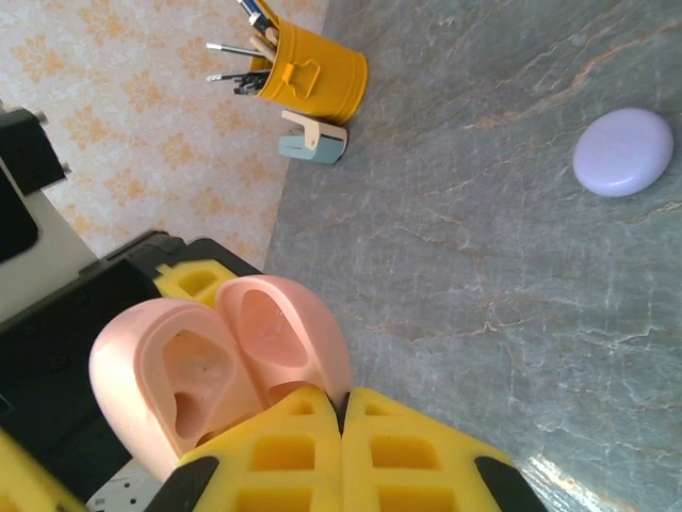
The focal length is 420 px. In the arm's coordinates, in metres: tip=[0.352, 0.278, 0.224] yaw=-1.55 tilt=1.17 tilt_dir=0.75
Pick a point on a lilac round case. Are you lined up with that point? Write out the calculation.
Lilac round case: at (623, 152)
Where the gripper would land if lowered straight down: (346, 409)
Offset right in the image ~ -0.001 m
Offset up in the image ~ 0.125 m
Image right, in the arm's axes = (cos(yaw), sin(yaw)) = (cos(-1.55), sin(-1.55)) = (0.021, -1.000)
Image up, in the arm's axes = (-sin(yaw), cos(yaw)) = (1.000, 0.021)
Move = offset right * image right + offset up * image up = -0.001 * (0.021, -1.000) + 0.125 * (1.000, 0.021) = (0.125, 0.004) m
Goal = tip + move = (0.352, 0.278) + (0.125, 0.004) = (0.477, 0.282) m
Distance to move = sqrt(0.125**2 + 0.004**2) = 0.125 m
Lined up (within 0.02 m)? 0.125 >= 0.02, so no
